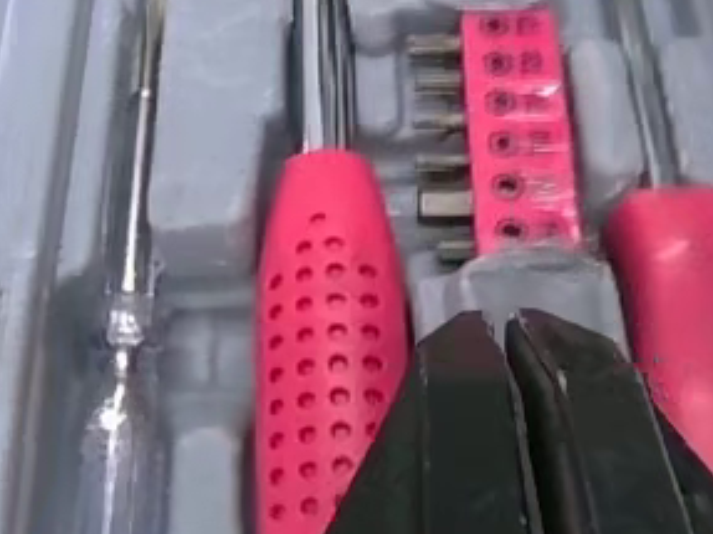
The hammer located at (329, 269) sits 13.7 centimeters from the camera.
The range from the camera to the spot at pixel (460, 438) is 7.1 centimeters.
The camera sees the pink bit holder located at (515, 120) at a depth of 15.1 centimeters.
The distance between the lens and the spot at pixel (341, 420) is 12.7 centimeters.
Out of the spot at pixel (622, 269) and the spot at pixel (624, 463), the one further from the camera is the spot at pixel (622, 269).
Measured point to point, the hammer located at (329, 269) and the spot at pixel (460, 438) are 6.8 centimeters apart.
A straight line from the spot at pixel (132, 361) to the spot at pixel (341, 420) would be 3.2 centimeters long.
